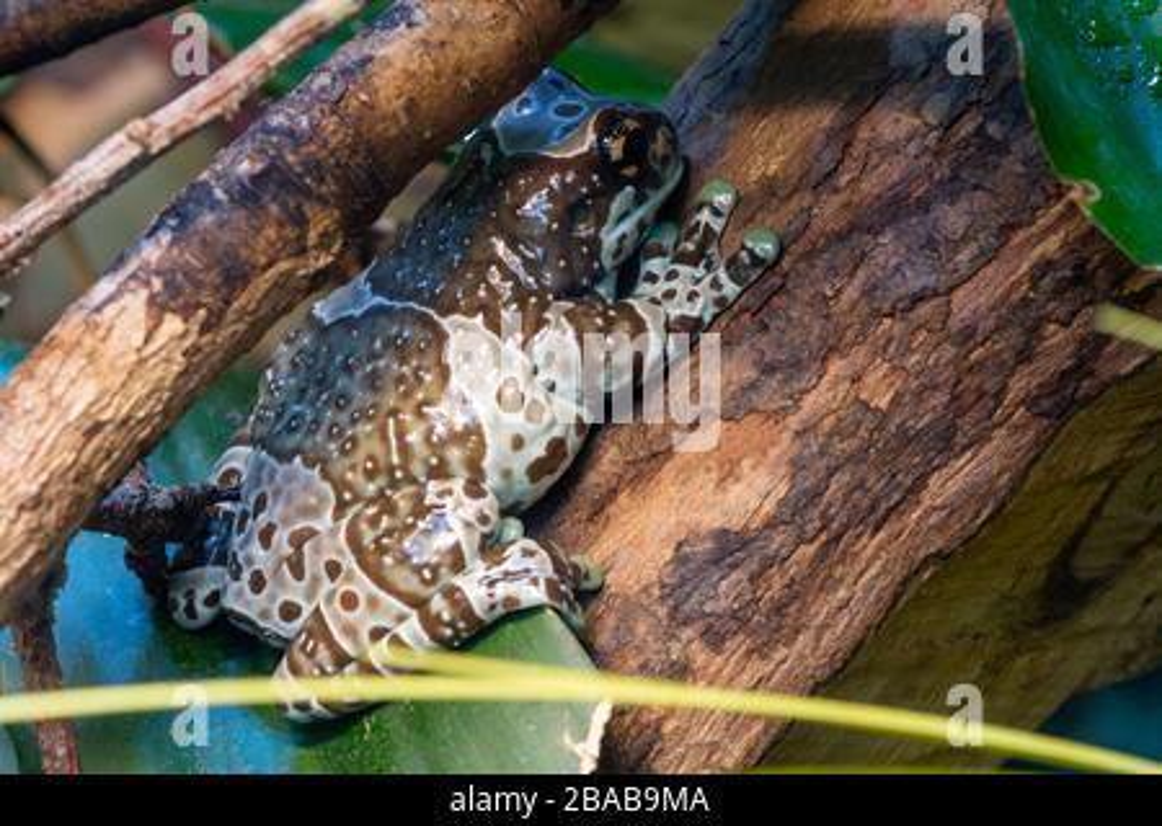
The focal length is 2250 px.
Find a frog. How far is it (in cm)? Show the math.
Location: (458, 396)
Opposite edges: (272, 644), (664, 117)
Size in the image = √((664 − 272)² + (644 − 117)²) = 657 px
Real size ≈ 6.0 cm
Depth = focal length × real size / size in the image = 2250 × 6.0 / 657 = 20.5 cm
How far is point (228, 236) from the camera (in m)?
0.170
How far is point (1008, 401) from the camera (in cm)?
19.0
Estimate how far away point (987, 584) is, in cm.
22.9
